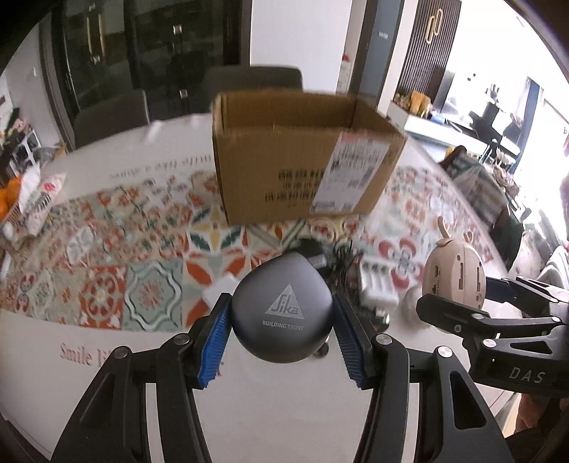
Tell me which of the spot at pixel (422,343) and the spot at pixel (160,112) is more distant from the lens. the spot at pixel (160,112)
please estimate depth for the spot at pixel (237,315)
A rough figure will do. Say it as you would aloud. one hundred millimetres
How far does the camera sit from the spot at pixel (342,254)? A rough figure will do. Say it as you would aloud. two hundred eighty millimetres
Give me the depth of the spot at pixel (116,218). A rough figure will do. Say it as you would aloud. three hundred nine millimetres
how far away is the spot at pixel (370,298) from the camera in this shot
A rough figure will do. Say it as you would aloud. two hundred twenty-seven millimetres
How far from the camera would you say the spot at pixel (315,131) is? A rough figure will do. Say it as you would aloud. one hundred ninety-nine millimetres
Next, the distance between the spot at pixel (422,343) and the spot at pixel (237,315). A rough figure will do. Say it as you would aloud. two hundred sixty-nine millimetres
